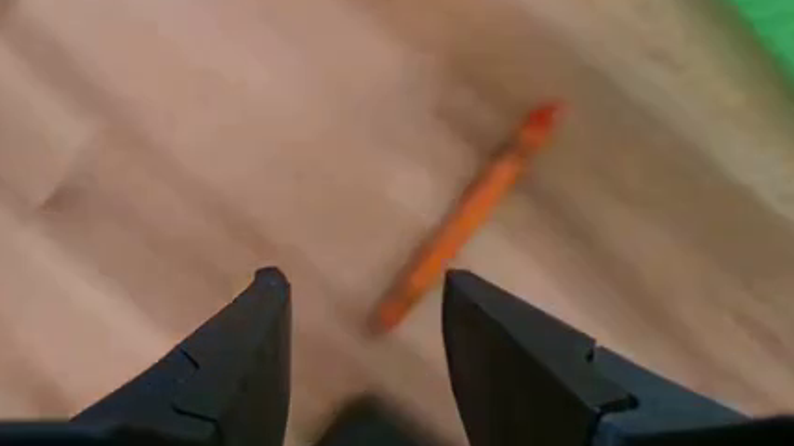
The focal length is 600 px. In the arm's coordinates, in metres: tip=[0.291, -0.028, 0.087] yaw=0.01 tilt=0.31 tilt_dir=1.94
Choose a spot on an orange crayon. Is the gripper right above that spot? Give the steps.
Orange crayon: at (467, 216)
Where the gripper would land: (382, 224)
Error right in the picture ≈ 0.029 m
Error up in the picture ≈ 0.004 m
Picture right, in the arm's axes = (cos(yaw), sin(yaw)) = (cos(0.01), sin(0.01)) = (1.000, 0.010)
Picture up, in the arm's axes = (-sin(yaw), cos(yaw)) = (-0.010, 1.000)
Move = error right × picture right + error up × picture up = 0.029 × (1.000, 0.010) + 0.004 × (-0.010, 1.000) = (0.029, 0.004) m
Target = tip + move = (0.291, -0.028) + (0.029, 0.004) = (0.320, -0.024) m
Distance to move = √(0.029² + 0.004²) = 0.029 m
Lined up (within 0.02 m)? 0.029 ≥ 0.02, so no
